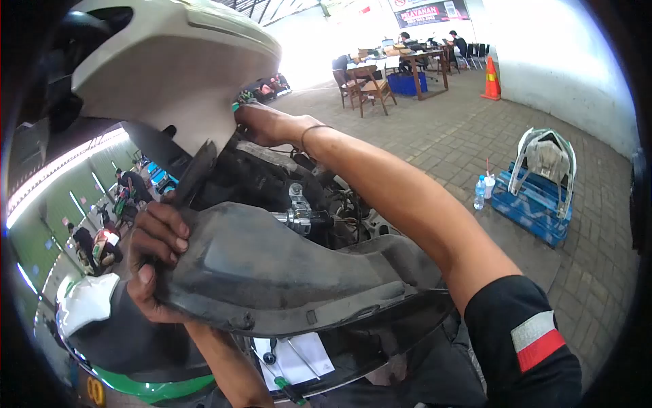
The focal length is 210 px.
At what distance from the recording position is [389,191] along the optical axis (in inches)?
8.37

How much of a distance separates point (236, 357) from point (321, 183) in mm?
303

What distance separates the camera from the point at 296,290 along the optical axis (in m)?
0.184

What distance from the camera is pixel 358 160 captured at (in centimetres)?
23.2

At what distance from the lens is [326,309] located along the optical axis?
0.617 feet

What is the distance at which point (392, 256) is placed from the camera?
0.839 ft

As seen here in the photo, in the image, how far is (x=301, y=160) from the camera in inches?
13.89

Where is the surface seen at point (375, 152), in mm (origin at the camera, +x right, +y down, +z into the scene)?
(56, -58, 233)

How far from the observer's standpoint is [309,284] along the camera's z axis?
0.188 metres

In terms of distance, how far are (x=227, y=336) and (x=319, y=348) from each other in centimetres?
33.9

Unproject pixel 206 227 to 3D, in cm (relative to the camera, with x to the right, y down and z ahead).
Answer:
(-11.6, 2.5, 17.5)

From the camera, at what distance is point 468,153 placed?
1448 millimetres

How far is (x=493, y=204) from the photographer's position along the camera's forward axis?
96.7cm

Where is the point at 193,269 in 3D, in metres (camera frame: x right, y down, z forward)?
(-0.119, 0.060, 0.151)

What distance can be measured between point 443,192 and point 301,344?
1.745 feet

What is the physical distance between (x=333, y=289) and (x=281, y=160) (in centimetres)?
17.6
